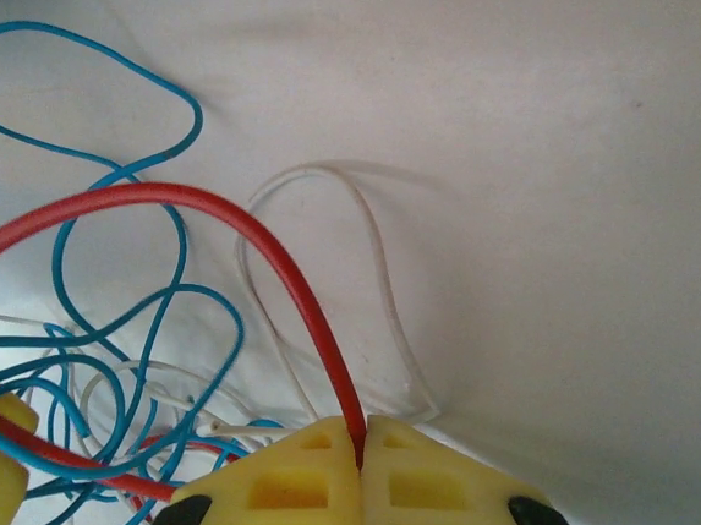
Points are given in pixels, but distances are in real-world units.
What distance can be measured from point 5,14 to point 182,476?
0.537 feet

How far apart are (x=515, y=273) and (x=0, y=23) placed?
0.605 ft

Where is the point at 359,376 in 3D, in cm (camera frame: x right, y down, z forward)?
(0.2, 2.5, 10.6)

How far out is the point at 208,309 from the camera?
0.432 ft

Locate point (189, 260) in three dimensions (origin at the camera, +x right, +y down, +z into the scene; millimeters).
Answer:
(-44, -1, 132)

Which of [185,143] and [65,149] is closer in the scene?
[185,143]

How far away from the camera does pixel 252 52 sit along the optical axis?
0.10 meters

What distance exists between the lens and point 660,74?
0.214 feet

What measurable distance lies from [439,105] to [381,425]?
5.7 centimetres

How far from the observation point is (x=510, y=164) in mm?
79

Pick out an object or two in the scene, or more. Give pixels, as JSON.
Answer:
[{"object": "red cable", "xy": [148, 192]}]

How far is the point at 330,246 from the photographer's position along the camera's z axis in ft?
0.34

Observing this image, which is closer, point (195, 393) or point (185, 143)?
point (185, 143)

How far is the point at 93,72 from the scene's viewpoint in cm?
13.9

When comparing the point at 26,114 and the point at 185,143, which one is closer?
the point at 185,143

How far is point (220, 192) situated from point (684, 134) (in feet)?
0.31

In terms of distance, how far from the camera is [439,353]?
0.09 meters

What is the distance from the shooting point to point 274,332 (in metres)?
0.12
